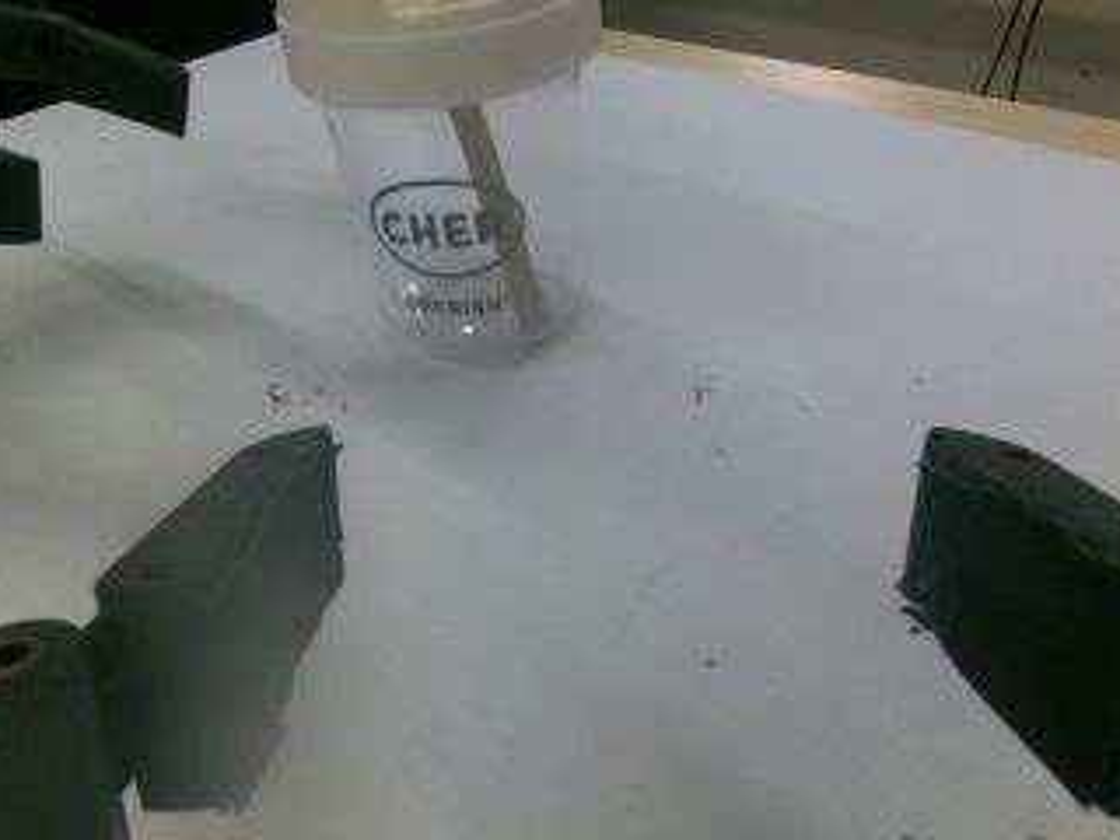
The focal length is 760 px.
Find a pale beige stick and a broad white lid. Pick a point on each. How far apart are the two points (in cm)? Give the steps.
Pale beige stick: pixel (470, 127), depth ≈ 18.4 cm
Broad white lid: pixel (383, 54), depth ≈ 16.8 cm
Gap across the image ≈ 2.1 cm
Depth gap = 18.4 - 16.8 = 1.6 cm
Total distance = sqrt(gap across the image^2 + depth gap^2) = sqrt(2.1^2 + 1.6^2) = 2.6 cm
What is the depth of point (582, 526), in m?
0.190
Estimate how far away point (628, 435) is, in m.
0.213
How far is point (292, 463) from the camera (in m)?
0.087
